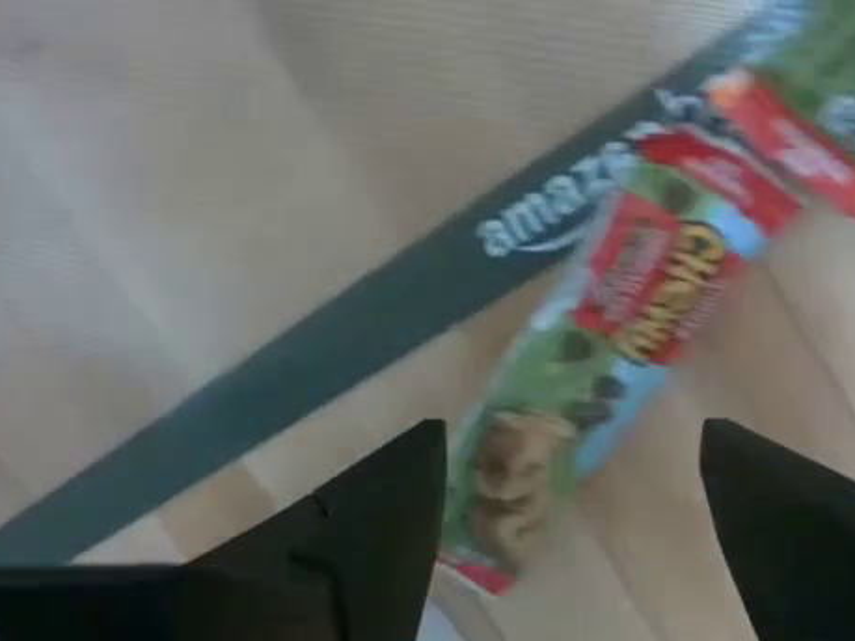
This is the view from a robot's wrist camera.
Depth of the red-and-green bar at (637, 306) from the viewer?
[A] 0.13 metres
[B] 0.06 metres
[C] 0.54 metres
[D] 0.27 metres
A
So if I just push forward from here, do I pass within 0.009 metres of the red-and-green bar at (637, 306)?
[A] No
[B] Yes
A
